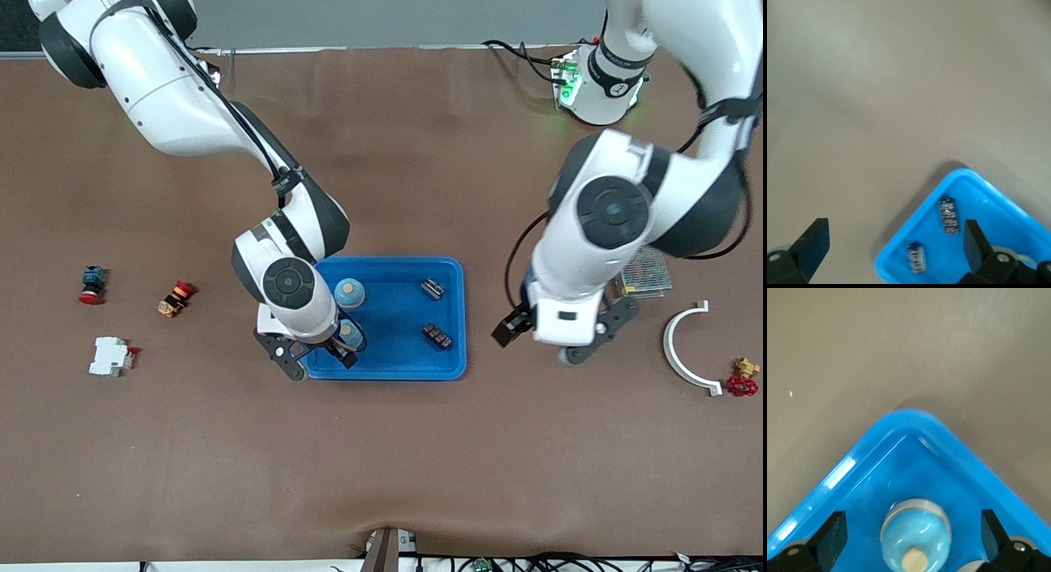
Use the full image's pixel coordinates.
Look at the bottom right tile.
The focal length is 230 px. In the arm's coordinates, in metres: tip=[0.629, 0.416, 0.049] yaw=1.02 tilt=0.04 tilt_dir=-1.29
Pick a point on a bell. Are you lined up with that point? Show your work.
Bell: pixel (915, 536)
Where the gripper would land: (917, 488)
Error right in the picture: about 0.000 m
Error up in the picture: about -0.026 m
Picture right, in the arm's axes = (cos(yaw), sin(yaw)) = (cos(1.02), sin(1.02)) = (0.523, 0.852)
Picture up, in the arm's axes = (-sin(yaw), cos(yaw)) = (-0.852, 0.523)
Move = error right * picture right + error up * picture up = 0.000 * (0.523, 0.852) + (-0.026) * (-0.852, 0.523) = (0.022, -0.014) m
New position = tip + move = (0.629, 0.416) + (0.022, -0.014) = (0.651, 0.402) m
Distance to move = sqrt(0.022^2 + (-0.014)^2) = 0.026 m
Lined up (within 0.02 m)? 0.026 >= 0.02, so no
